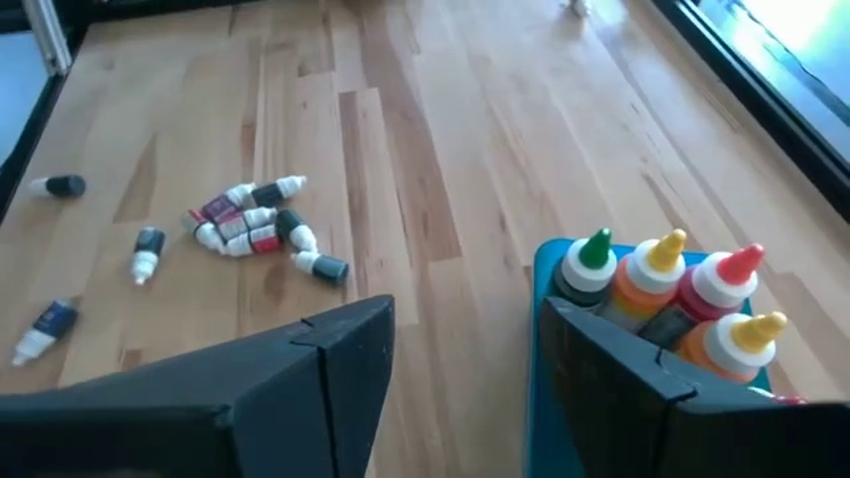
The horizontal direction the small bottle seen at <57, 319> must move in the image to reach the white-capped bottle seen at <294, 230> is right.
The white-capped bottle seen at <294, 230> is the target; the vertical direction the small bottle seen at <57, 319> needs to travel in the image is up.
